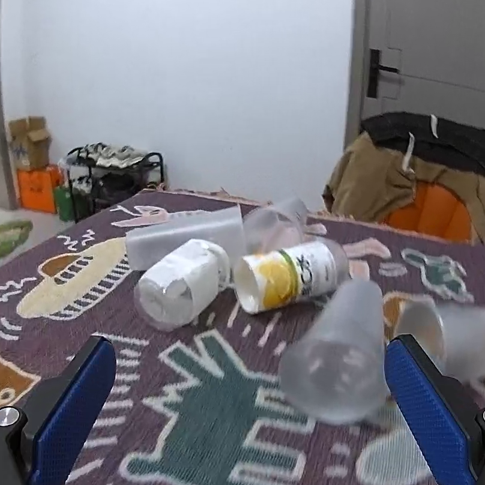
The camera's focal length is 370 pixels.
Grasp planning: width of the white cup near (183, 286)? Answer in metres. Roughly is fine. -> 0.07 meters
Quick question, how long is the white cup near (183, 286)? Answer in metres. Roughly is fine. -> 0.11 meters
